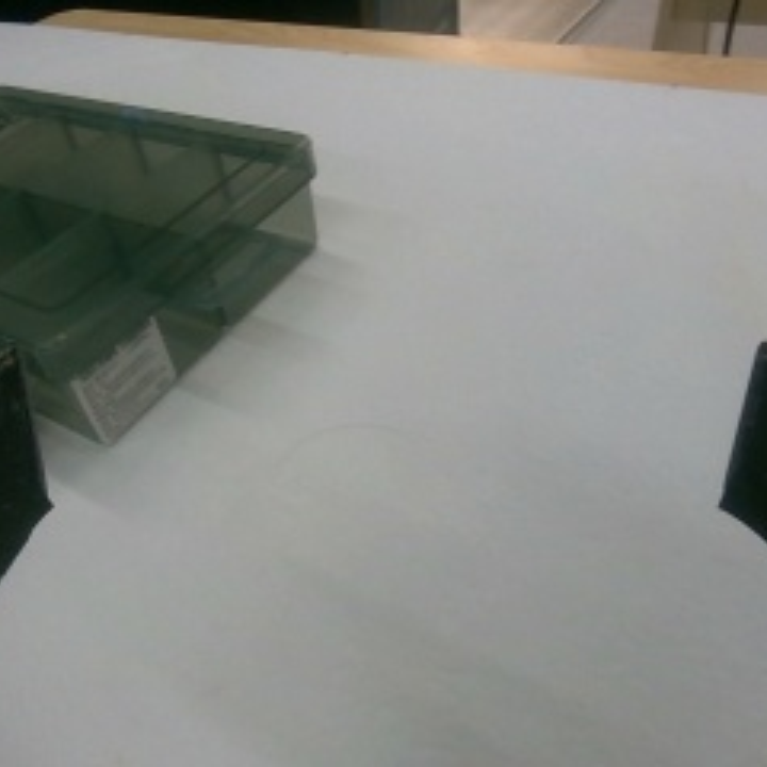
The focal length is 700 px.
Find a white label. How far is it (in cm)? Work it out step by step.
Pixel: (129, 378)
Edges: (86, 416), (166, 353)
Size in the image = sqrt((166 - 86)**2 + (416 - 353)**2) = 102 px
Physical size ~ 3.4 cm
Distance from the camera = focal length * physical size / size in the image = 700 * 3.4 / 102 = 23.3 cm
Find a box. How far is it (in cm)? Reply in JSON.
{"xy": [65, 247], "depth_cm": 24.2}
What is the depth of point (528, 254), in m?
0.276
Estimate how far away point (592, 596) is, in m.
0.171
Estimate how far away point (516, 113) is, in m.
0.367
